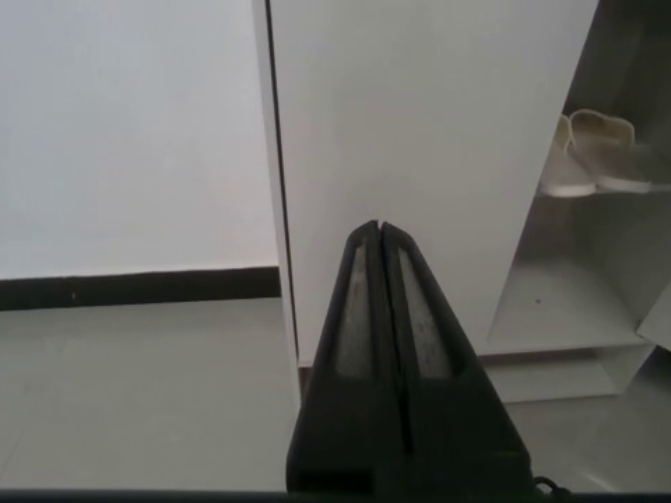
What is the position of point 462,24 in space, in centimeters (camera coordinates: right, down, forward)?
(10.2, -18.4, 37.2)

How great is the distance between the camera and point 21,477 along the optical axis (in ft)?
2.268

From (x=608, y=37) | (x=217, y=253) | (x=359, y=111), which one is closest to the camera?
(x=359, y=111)

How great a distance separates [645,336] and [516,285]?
7.77 inches

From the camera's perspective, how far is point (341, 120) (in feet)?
1.350

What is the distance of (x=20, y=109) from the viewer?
68.7cm

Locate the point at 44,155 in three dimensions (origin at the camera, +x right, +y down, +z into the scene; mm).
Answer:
(-459, -151, 732)

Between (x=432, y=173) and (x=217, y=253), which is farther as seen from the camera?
(x=217, y=253)

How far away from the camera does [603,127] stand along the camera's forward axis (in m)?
0.645

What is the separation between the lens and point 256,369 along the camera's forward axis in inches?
32.18

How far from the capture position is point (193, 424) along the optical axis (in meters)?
0.749

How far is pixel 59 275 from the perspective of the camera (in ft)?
2.866

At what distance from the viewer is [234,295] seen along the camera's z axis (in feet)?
3.024

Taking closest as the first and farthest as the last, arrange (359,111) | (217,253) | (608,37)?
1. (359,111)
2. (608,37)
3. (217,253)

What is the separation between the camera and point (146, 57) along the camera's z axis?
2.146ft

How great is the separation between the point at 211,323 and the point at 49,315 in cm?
32.2

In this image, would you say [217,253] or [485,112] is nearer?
[485,112]

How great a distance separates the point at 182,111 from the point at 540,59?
0.514 m

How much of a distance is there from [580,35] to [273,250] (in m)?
0.620

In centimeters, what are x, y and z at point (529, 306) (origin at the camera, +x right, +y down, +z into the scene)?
(31.5, 9.0, 74.3)

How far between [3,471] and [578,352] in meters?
0.970

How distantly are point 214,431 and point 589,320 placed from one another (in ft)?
2.048
